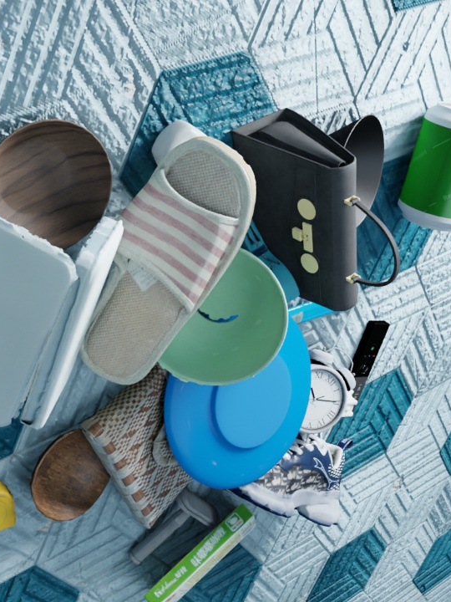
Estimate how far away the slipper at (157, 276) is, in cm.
71.5
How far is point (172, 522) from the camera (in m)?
0.948
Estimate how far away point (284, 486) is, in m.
0.975
